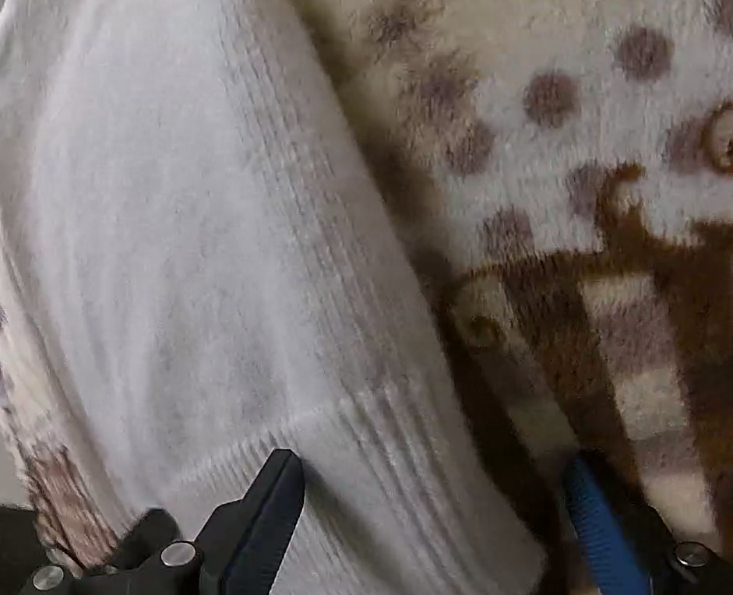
sensor-to-point at (x=523, y=480) distance: 9.4 centimeters
the point at (x=348, y=287) minus the point at (x=649, y=126) depth: 2.7 centimeters
the point at (x=544, y=131) depth value: 7.3 centimeters
the point at (x=523, y=480)–the point at (x=317, y=202) distance: 7.2 centimeters
line length the point at (x=532, y=311) to the point at (x=248, y=549): 6.9 centimeters
